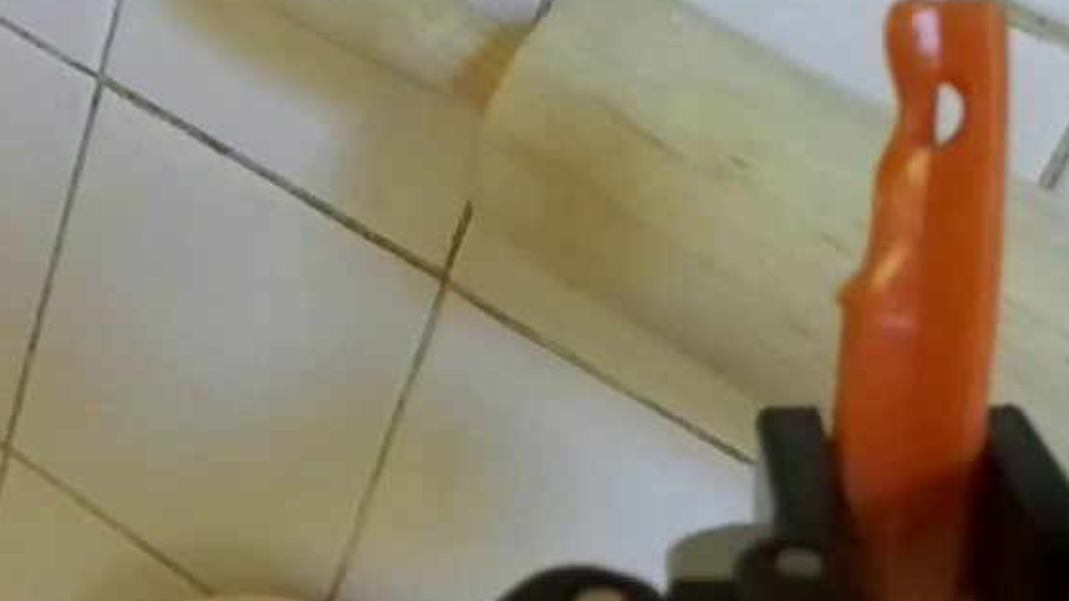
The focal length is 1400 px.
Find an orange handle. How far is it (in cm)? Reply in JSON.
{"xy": [920, 301], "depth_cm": 15.4}
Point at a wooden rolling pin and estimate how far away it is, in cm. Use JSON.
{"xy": [676, 173], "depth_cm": 23.2}
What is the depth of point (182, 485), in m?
0.371
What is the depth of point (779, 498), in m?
0.147
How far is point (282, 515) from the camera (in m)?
0.358
